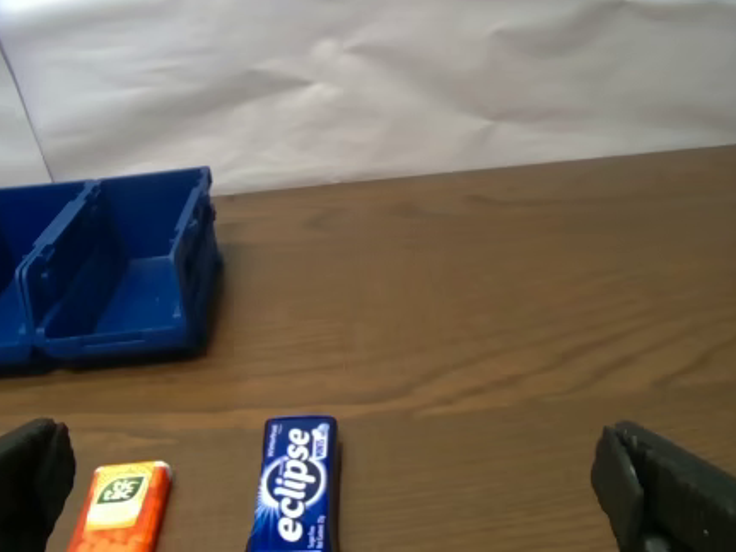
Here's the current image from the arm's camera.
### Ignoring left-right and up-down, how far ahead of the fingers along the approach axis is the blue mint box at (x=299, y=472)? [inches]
4.4 in

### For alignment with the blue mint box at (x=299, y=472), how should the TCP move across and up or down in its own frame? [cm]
left: 2.2 cm / down: 14.7 cm

